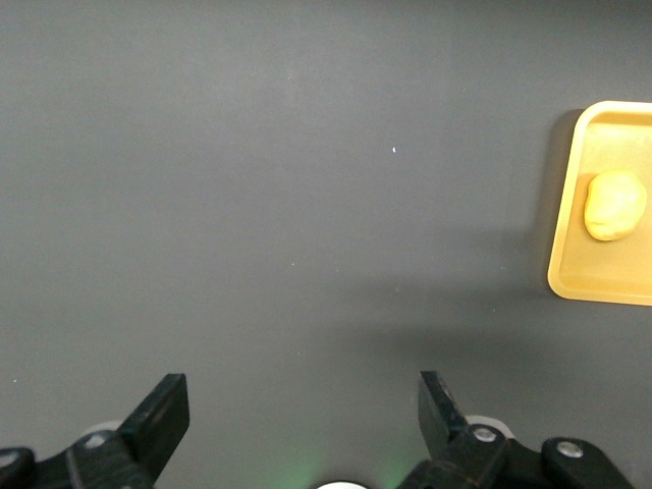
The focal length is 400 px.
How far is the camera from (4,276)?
0.631m

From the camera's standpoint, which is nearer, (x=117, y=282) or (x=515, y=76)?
(x=515, y=76)

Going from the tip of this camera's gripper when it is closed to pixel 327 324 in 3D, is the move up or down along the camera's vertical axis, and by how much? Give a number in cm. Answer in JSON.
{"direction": "down", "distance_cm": 5.4}

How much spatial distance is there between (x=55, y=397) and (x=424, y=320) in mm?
634

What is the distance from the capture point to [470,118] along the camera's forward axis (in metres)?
0.537

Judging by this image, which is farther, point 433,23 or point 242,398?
point 242,398

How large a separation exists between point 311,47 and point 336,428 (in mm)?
579

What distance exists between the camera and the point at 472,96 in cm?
53.1

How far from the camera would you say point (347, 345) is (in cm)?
61.4

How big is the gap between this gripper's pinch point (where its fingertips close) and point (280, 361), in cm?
48.2

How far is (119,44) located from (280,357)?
1.682 feet

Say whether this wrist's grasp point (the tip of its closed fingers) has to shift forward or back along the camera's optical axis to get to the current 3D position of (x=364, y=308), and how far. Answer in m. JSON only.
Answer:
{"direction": "forward", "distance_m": 0.436}

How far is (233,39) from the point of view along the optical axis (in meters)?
0.537

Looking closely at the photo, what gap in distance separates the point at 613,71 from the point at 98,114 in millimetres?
712

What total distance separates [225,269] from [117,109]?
0.913 ft

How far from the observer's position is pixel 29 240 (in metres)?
0.616

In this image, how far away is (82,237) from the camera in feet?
1.998

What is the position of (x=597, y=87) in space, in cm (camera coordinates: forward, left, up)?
(51.8, -35.5, 21.4)

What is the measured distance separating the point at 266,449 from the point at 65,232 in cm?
47.7

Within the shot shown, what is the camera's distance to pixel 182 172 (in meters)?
0.578

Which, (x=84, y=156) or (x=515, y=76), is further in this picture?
(x=84, y=156)

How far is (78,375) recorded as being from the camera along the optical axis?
0.658 m

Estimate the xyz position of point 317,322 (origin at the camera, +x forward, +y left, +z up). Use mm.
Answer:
(610, 18, -114)

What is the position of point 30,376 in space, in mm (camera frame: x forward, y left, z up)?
(664, 508, -217)

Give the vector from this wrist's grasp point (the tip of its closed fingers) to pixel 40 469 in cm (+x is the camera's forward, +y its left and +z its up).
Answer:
(-6.3, 6.4, 0.5)
